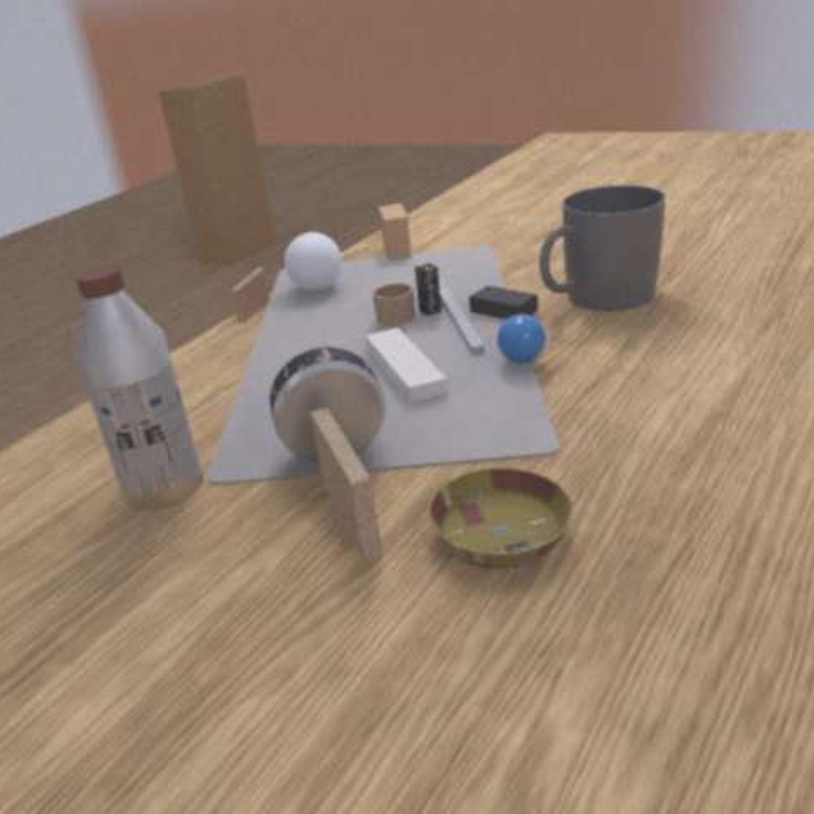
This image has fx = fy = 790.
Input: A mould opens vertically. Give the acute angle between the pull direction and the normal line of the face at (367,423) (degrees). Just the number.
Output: 89
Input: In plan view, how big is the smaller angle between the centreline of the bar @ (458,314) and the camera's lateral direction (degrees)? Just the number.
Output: 80
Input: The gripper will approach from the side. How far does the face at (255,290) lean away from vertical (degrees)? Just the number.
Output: 1
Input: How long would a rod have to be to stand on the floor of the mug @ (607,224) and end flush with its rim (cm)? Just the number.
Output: 9.7
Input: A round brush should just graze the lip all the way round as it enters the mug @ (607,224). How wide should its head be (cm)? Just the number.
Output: 9.2
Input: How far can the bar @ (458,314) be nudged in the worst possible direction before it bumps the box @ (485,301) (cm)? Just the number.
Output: 1.0
